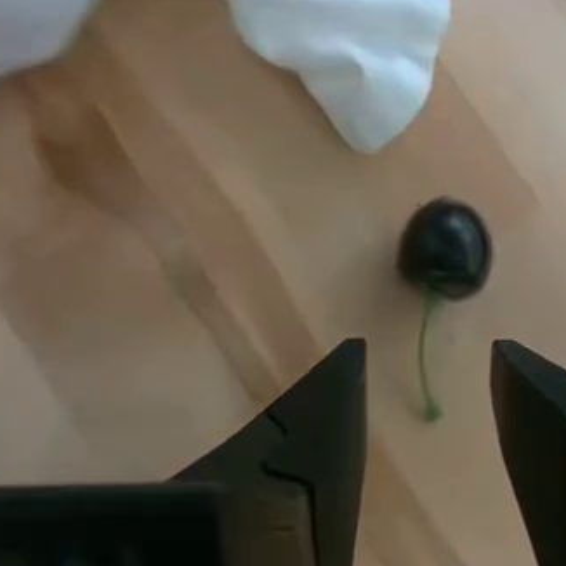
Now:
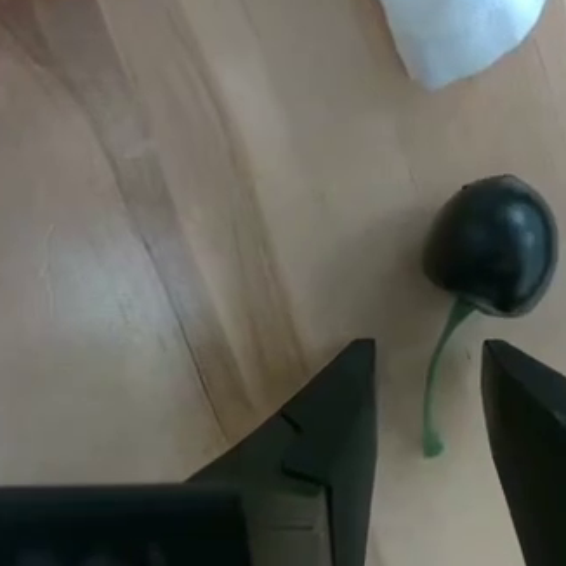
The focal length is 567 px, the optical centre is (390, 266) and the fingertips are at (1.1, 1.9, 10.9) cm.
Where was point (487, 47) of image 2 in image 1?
[400, 116]
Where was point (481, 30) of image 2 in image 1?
[393, 106]
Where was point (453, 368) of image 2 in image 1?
[437, 348]
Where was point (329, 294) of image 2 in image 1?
[333, 308]
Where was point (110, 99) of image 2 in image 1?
[151, 218]
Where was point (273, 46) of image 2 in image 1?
[253, 153]
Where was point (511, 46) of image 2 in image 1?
[416, 111]
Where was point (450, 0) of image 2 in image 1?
[365, 93]
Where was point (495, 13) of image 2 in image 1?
[399, 92]
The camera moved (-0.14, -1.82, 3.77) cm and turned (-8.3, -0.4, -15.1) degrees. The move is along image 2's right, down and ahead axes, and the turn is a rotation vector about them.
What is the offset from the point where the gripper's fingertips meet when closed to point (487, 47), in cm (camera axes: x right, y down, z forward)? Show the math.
Match in image 1: (400, 116)
Lens distortion: small
Corrected for the turn = (400, 116) rotated by (8.3, 0.4, 15.1) degrees = (456, 34)
Disparity in x = 456 - 487 = -31 px
Pixels from centre = 456 - 390 = 66 px
Depth = (focal length * move right - pixels from centre * move ahead) / disparity = (567 * (-0.14) - 66 * 3.77) / (-31) = (-79.38 - 248.82) / (-31) = -328.2 / (-31) = 10.6 cm
Right of the camera = (x - centre x) * depth / focal length = (487 - 390) * 10.6 / 567 = 1.8 cm
Down from the camera = (y - centre y) * depth / focal length = (47 - 266) * 10.6 / 567 = -4.1 cm
Offset = (right, down, depth) - fingertips = (1.8, -4.1, 10.6) - (1.1, 1.9, 10.9) = (0.7, -6.0, -0.3) cm
Is that point where the fingertips would close? no
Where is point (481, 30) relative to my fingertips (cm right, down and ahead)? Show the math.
Match in image 1: (393, 106)
Lens distortion: small
Corrected for the turn = (393, 106) rotated by (8.3, 0.4, 15.1) degrees = (452, 21)
Disparity in x = 452 - 481 = -29 px
Pixels from centre = 452 - 390 = 62 px
Depth = (focal length * move right - pixels from centre * move ahead) / disparity = (567 * (-0.14) - 62 * 3.77) / (-29) = (-79.38 - 233.74) / (-29) = -313.12 / (-29) = 10.8 cm
Right of the camera = (x - centre x) * depth / focal length = (481 - 390) * 10.8 / 567 = 1.7 cm
Down from the camera = (y - centre y) * depth / focal length = (30 - 266) * 10.8 / 567 = -4.5 cm
Offset = (right, down, depth) - fingertips = (1.7, -4.5, 10.8) - (1.1, 1.9, 10.9) = (0.6, -6.4, -0.1) cm
Is that point where the fingertips would close? no
